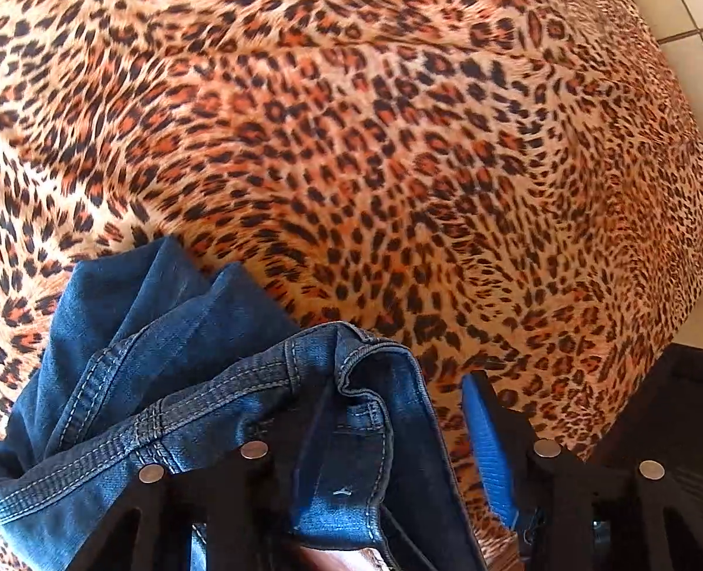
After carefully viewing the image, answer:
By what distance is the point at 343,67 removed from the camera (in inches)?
7.05

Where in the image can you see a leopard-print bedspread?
(365, 122)

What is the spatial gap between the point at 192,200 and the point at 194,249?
25 mm

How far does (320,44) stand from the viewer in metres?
0.180

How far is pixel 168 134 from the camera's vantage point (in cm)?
16.3

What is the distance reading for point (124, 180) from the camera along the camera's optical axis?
0.517ft

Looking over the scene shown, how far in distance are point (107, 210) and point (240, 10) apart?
0.138 metres

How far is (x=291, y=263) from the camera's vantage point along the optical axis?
0.604 ft

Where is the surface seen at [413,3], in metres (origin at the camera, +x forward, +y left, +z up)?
(0.193, -0.035, 0.198)

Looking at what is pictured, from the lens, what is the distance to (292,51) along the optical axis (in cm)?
17.7

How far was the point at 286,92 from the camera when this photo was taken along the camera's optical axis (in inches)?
6.96

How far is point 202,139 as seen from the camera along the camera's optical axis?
6.62 inches

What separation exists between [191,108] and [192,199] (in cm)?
5.2

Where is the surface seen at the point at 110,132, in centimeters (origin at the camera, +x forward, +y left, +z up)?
(15.4, 13.6, 8.3)

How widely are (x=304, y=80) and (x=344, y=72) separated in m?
0.023
